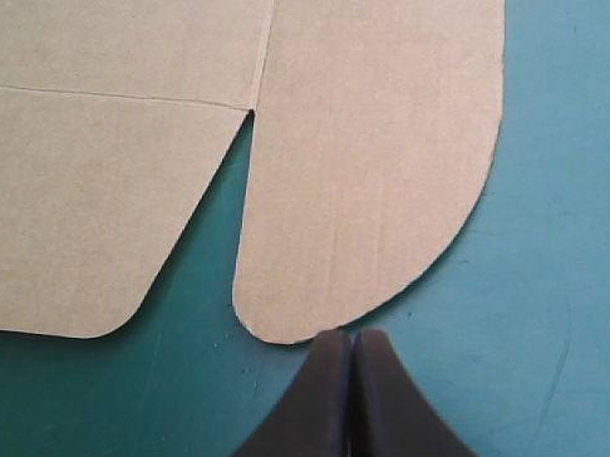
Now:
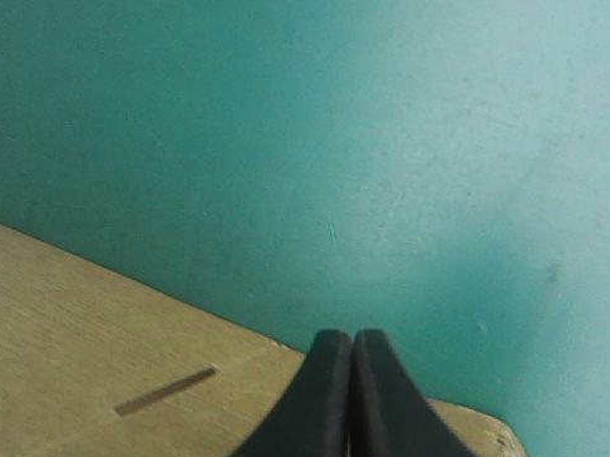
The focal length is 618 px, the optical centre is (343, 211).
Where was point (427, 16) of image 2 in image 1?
out of view
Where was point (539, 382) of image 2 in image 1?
out of view
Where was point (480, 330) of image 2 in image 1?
out of view
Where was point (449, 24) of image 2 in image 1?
out of view
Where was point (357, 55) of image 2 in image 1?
out of view
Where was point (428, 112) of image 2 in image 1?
out of view
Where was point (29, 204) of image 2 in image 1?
out of view
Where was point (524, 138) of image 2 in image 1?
out of view
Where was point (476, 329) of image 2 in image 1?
out of view
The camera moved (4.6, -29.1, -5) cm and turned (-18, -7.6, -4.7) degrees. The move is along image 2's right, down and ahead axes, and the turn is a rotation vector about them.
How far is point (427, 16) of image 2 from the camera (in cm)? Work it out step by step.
Same point in image 1: out of view, so can't triangulate
Depth by eye ≈ 27.9 cm
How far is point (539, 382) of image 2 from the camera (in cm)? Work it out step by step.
Same point in image 1: out of view, so can't triangulate
Depth by eye ≈ 25.9 cm
